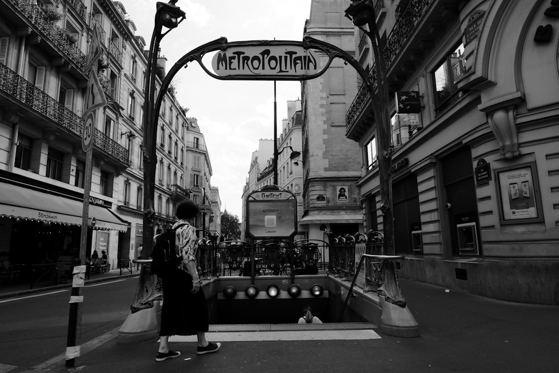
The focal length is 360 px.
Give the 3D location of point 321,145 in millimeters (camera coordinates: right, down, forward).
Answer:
(3578, -3460, 30594)

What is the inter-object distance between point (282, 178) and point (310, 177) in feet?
89.8

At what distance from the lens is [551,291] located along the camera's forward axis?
704cm

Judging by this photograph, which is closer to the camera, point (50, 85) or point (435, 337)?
point (435, 337)

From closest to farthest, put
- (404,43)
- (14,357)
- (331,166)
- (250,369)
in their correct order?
(250,369) < (14,357) < (404,43) < (331,166)

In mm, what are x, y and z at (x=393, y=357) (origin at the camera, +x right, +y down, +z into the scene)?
(1283, 1923, 4070)

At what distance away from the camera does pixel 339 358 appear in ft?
13.3

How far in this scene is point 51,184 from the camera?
57.8ft

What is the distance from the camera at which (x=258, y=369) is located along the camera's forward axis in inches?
146

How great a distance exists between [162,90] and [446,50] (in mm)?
8882

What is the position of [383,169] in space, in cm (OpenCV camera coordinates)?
(165, -27, 575)

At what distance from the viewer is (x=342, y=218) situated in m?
28.6

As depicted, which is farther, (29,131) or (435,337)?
(29,131)

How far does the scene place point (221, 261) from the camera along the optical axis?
1111 cm

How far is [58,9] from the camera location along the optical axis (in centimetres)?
1908

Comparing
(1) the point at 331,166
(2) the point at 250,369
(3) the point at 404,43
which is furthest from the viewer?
(1) the point at 331,166

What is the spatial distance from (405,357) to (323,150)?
2702 cm

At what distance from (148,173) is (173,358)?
9.19 feet

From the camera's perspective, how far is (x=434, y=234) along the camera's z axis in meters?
11.6

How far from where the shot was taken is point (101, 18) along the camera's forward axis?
24.1 metres

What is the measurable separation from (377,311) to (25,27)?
18.3 metres

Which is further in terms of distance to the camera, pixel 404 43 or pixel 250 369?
pixel 404 43

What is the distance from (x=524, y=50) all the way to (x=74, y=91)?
70.2 ft
